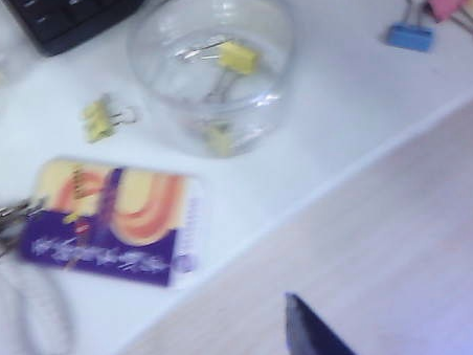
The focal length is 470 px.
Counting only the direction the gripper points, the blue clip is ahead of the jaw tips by 243 millimetres.
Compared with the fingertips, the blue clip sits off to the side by 165 millimetres to the right.
